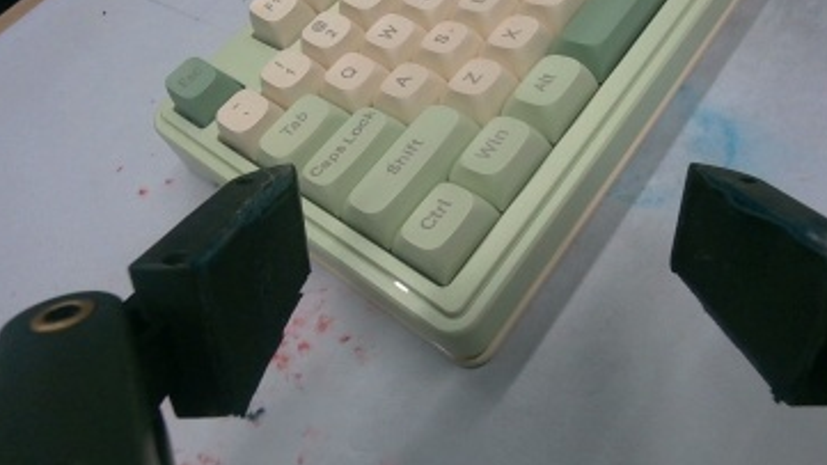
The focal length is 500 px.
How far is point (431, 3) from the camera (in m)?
0.158
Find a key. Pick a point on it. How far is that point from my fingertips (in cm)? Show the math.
Where the fingertips would meet: pixel (487, 205), depth ≈ 10.8 cm
Key: pixel (450, 223), depth ≈ 11.6 cm
Forward = object depth − fingertip depth = 11.6 − 10.8 = 0.8 cm
Right of the fingertips ≈ -0.8 cm
Down from the fingertips ≈ 0.4 cm
Straight-line distance = √(forward² + right² + down²) = √(0.8² + (-0.8)² + 0.4²) = 1.2 cm
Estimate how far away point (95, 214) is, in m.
0.199
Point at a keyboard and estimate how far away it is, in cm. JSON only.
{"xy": [457, 81], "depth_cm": 13.8}
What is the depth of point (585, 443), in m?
0.111
